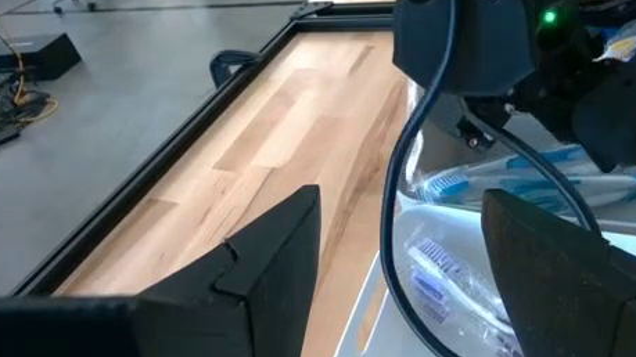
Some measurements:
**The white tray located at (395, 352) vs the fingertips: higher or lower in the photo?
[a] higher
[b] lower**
b

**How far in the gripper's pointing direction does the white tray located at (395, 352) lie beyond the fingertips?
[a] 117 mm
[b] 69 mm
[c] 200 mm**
a

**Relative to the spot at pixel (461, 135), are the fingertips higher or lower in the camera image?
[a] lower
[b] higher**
a

